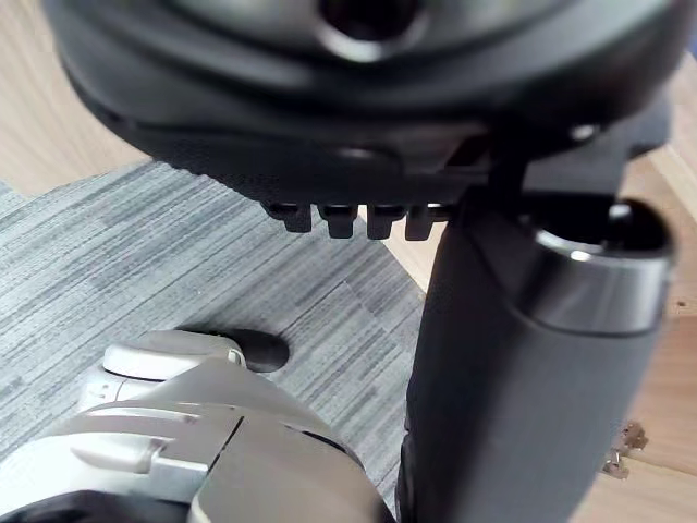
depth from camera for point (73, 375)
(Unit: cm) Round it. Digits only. 48
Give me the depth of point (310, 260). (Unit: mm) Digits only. 607
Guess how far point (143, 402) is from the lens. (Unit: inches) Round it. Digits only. 4
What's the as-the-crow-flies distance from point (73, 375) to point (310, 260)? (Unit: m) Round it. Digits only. 0.40
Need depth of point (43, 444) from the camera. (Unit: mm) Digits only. 91
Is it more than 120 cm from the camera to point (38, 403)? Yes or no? no
